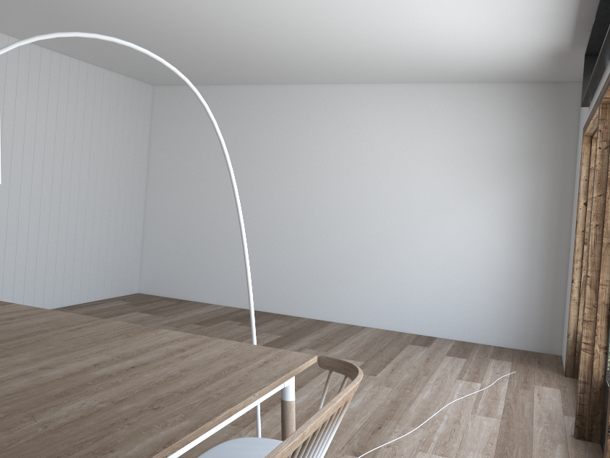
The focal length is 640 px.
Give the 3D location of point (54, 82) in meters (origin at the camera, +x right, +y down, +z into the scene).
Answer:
(-2.74, -1.60, 6.74)

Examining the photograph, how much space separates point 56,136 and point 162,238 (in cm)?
218

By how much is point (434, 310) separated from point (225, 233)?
9.05ft

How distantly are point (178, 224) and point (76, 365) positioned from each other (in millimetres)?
6219

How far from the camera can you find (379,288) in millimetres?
7530

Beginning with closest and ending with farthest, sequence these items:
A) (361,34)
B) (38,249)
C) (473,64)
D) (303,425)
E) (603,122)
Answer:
(303,425) → (603,122) → (361,34) → (473,64) → (38,249)

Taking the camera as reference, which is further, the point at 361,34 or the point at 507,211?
the point at 507,211

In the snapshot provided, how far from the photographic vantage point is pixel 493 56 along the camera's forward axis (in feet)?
19.4

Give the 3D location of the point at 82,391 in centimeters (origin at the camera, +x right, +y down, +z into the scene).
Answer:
(-71, 52, 201)

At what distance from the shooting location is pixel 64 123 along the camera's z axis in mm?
6952

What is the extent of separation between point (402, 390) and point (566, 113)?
360cm

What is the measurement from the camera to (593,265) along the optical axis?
4282 millimetres

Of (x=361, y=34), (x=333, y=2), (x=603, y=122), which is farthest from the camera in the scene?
(x=361, y=34)

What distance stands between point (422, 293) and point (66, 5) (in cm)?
477

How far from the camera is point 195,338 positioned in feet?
9.44

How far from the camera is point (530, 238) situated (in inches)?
275

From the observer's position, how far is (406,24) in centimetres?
502

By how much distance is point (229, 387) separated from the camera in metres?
2.19

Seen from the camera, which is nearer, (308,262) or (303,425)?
(303,425)

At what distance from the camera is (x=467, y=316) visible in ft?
23.6

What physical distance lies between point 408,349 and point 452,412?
6.41 ft

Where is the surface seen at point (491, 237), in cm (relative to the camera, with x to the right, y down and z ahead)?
(201, 9, 711)

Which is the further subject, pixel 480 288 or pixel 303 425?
pixel 480 288
